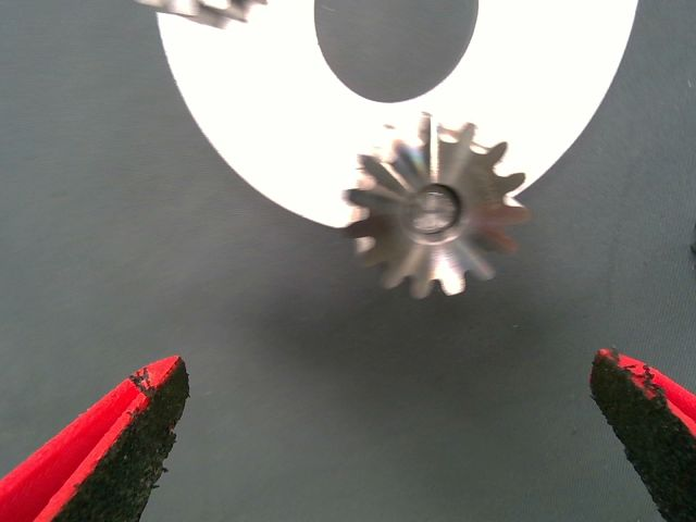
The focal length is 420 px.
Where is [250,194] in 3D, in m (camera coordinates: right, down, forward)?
(-0.037, -0.021, 0.147)

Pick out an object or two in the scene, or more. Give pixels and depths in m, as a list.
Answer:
- larger gear (436, 212): 0.111 m
- round silver plate (273, 131): 0.132 m

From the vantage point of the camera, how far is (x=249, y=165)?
5.40 inches

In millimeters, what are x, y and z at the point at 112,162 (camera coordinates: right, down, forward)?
(-85, -33, 146)

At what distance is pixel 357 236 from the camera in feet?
0.367

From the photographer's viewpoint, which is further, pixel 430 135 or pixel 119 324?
pixel 119 324

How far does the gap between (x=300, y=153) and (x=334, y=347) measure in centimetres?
7.9

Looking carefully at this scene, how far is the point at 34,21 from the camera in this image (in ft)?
0.432

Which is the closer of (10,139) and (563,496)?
(10,139)

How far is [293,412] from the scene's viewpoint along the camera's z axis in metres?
0.183

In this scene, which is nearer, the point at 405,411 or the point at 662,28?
the point at 662,28

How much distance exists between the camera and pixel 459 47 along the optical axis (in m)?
0.127

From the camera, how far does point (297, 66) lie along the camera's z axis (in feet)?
0.412

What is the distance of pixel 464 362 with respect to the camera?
6.78 inches

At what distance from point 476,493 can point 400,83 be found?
0.615 ft

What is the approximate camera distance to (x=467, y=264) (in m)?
0.111

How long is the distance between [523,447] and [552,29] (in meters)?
0.168

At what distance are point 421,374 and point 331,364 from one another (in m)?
0.038
